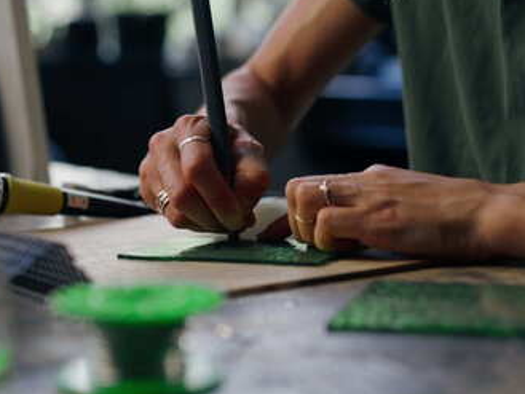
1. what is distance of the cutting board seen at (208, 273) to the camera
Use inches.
36.1in
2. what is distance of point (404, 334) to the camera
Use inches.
30.4in
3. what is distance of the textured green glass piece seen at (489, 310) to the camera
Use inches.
31.5in
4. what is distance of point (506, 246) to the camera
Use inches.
35.9in
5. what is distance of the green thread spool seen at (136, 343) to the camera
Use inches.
27.9in
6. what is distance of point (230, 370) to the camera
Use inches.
28.8in
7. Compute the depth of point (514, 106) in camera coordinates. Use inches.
44.0in
